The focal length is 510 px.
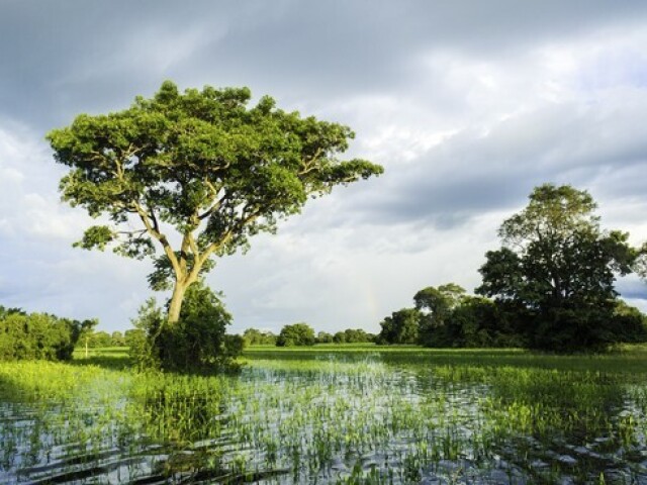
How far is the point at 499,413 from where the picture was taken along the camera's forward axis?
1314 centimetres

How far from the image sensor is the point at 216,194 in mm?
33375

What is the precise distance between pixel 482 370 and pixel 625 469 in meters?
18.6

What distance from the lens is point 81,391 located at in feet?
64.8

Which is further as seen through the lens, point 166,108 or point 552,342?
point 552,342

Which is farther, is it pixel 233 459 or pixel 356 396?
pixel 356 396

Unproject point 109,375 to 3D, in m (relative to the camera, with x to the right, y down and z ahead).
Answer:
(-11.41, 7.10, 26.97)

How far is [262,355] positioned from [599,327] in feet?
118

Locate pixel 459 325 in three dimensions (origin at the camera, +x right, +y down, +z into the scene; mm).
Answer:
(19375, 11884, 72000)

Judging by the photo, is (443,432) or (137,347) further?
(137,347)

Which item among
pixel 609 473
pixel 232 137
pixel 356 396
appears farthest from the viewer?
pixel 232 137

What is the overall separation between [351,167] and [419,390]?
21.3 meters

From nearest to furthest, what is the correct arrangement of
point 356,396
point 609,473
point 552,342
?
point 609,473
point 356,396
point 552,342

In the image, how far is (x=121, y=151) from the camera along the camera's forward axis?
31672 mm

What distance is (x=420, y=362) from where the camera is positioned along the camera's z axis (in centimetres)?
3669

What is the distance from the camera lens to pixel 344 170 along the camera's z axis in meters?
37.4

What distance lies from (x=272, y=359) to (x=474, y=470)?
39.3m

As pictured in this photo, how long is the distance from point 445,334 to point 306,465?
69.6m

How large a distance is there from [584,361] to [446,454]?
1206 inches

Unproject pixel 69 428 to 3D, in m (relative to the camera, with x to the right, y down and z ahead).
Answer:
(-6.19, 4.54, 12.30)

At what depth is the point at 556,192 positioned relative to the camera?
57.2 metres

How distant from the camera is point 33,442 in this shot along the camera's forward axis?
1072cm

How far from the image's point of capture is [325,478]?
807cm
